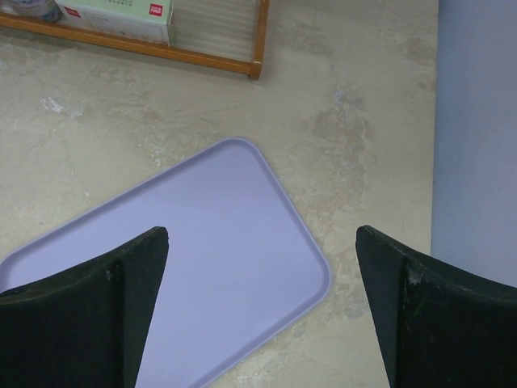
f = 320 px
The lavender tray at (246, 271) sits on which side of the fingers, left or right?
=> Left.
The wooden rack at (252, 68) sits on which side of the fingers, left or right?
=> Left.
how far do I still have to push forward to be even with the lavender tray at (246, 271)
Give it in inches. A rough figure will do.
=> 3 inches.
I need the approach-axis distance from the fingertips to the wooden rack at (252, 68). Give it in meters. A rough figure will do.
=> 0.27 meters.
